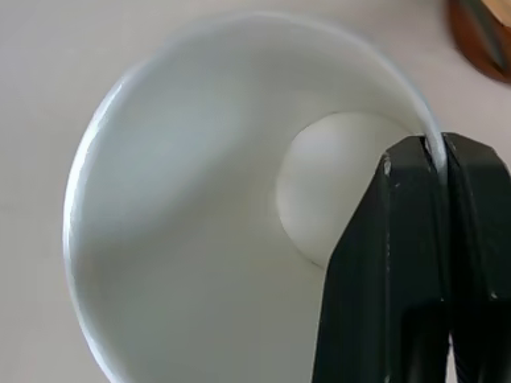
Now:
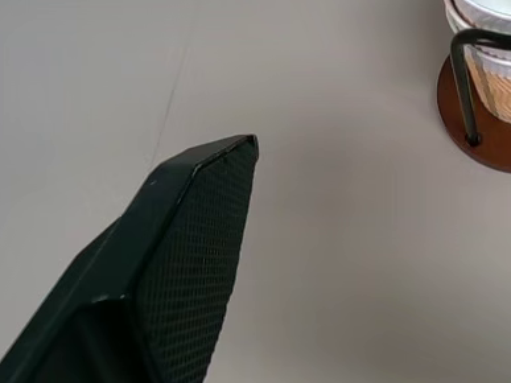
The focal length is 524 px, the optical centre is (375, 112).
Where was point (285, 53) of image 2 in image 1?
[277, 19]
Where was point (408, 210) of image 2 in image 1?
hidden
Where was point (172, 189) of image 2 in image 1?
on the gripper
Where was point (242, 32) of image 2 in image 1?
[224, 8]
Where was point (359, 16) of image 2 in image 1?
out of view
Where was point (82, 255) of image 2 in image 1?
on the gripper
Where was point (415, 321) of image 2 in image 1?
hidden
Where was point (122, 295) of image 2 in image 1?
on the gripper
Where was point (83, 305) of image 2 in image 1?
on the gripper
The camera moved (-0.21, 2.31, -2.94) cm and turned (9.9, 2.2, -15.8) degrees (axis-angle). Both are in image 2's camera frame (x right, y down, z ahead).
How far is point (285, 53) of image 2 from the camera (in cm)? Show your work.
Match in image 1: (277, 19)
Lens distortion: small
Corrected for the turn = (277, 19) rotated by (-9.9, -2.2, 15.8) degrees = (275, 84)
Parallax in y = 84 - 53 = 31 px
Pixels from centre = 84 - 112 = -28 px
Depth = (focal length * move down - pixels from centre * move ahead) / parallax = (524 * 2.31 - (-28) * (-2.94)) / 31 = (1210.44 - 82.32) / 31 = 1128.12 / 31 = 36.4 cm
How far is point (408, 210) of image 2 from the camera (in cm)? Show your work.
Match in image 1: hidden, so can't triangulate
Depth ~ 30.6 cm
